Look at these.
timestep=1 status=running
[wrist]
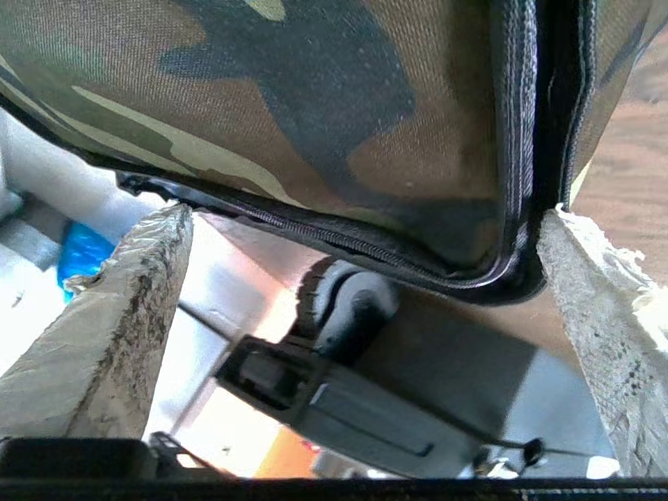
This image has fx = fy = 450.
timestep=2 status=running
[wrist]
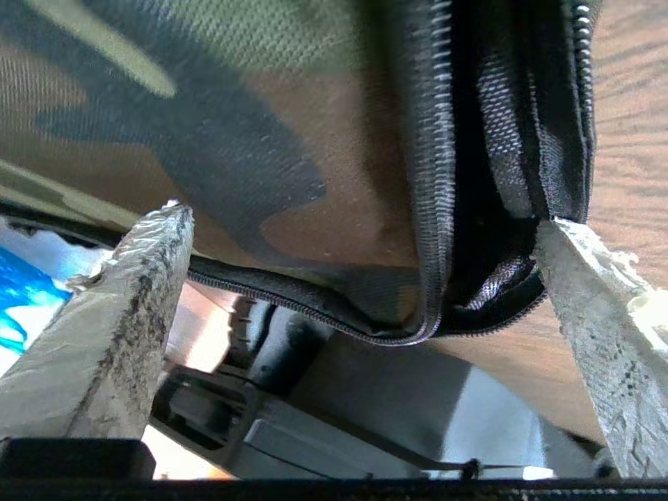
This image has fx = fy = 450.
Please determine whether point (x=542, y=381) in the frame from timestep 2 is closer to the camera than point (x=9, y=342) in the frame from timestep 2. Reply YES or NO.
YES

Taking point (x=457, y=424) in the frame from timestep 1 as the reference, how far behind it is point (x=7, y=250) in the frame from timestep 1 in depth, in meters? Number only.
0.976

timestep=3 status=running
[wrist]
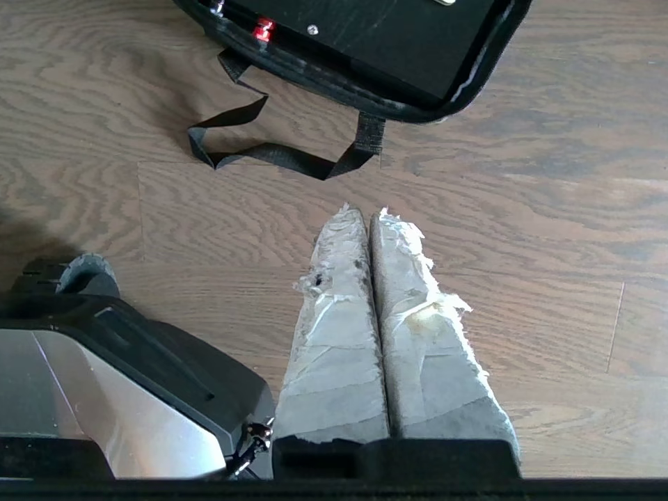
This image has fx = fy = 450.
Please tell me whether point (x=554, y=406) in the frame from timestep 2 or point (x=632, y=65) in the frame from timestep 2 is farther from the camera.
point (x=554, y=406) in the frame from timestep 2

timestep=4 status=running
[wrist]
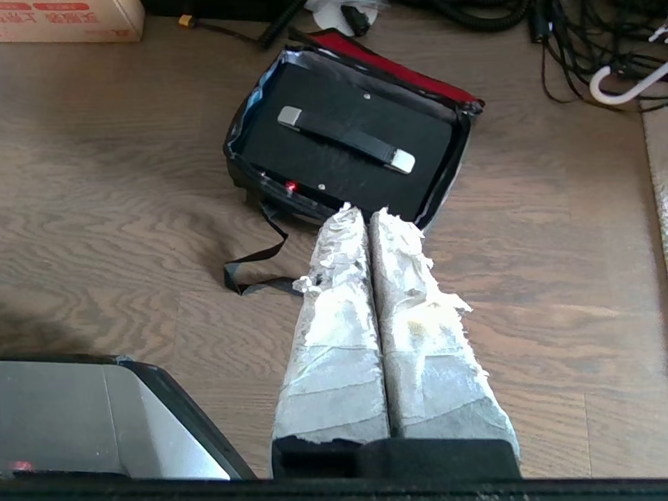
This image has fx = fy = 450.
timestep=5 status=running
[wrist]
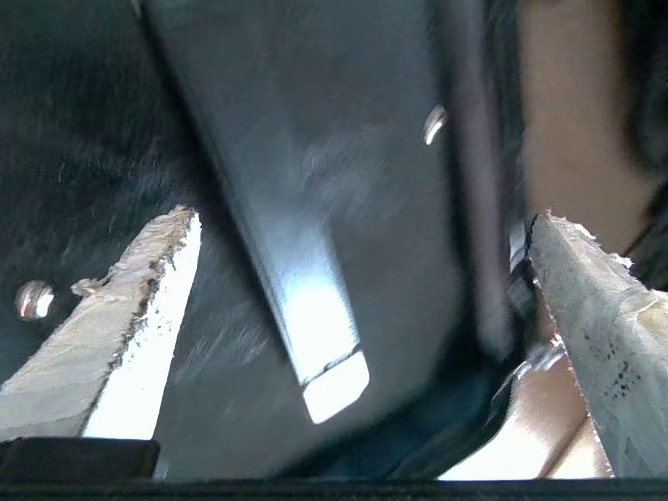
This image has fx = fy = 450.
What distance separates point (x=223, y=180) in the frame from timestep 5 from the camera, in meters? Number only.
0.288

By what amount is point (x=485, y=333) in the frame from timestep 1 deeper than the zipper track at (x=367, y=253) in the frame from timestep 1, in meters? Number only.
0.312

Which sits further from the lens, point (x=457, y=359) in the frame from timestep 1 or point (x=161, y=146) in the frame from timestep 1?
point (x=457, y=359) in the frame from timestep 1

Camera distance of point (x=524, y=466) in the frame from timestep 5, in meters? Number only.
0.588

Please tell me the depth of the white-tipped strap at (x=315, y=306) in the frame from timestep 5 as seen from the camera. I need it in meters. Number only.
0.360

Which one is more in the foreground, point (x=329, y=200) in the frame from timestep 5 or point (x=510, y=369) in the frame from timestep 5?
point (x=329, y=200) in the frame from timestep 5

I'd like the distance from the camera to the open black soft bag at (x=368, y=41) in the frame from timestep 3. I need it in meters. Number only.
0.380

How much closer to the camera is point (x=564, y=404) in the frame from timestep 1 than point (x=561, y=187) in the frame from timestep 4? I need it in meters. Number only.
0.244

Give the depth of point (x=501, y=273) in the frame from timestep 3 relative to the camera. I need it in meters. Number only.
0.572

